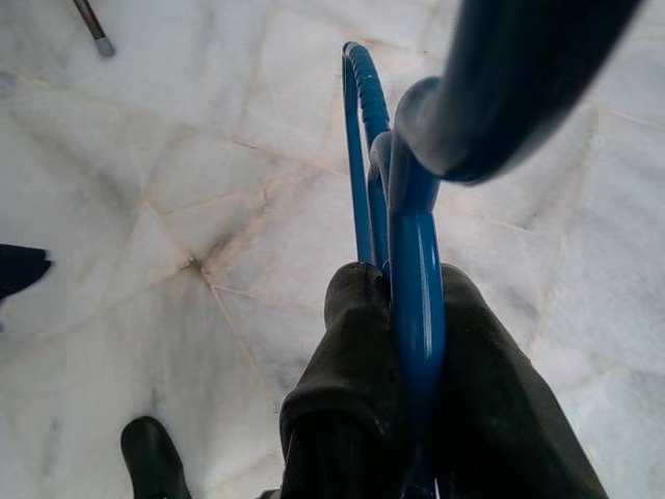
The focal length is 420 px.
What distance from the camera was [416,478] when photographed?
0.06 m

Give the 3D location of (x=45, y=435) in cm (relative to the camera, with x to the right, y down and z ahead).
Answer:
(-43.8, 28.9, 63.7)

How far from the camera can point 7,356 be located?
2.163 ft

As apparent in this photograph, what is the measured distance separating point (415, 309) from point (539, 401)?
21mm

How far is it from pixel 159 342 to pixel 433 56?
661 millimetres

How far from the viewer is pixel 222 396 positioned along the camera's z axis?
2.083 ft

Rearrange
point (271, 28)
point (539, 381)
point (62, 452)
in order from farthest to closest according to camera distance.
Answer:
1. point (271, 28)
2. point (62, 452)
3. point (539, 381)

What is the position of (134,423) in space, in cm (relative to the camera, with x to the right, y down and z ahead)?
(-29.6, 26.7, 62.5)

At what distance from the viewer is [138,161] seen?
708 mm

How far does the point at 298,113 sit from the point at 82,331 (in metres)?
0.50

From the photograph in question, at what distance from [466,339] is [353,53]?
0.12 meters

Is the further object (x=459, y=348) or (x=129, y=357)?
(x=129, y=357)

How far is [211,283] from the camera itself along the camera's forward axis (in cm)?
66.6

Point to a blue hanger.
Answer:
(401, 251)

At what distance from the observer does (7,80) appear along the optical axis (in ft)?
2.46

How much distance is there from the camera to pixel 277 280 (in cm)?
66.3

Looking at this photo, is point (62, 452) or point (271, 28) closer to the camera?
point (62, 452)

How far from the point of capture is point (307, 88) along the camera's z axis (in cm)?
72.1
